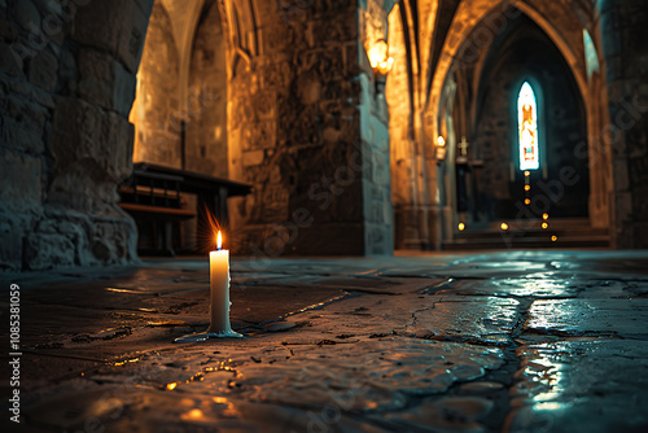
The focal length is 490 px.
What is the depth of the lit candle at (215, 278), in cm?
121.7
